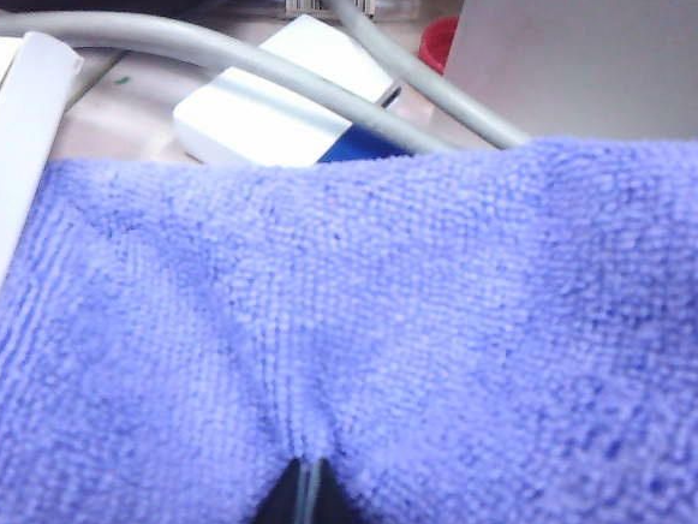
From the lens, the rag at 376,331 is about 10.1 cm away.
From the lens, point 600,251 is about 8.4 cm away.
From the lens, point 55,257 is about 10.8 cm away.
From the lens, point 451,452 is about 8.8 cm away.
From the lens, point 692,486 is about 6.8 cm away.
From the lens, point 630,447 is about 7.4 cm away.
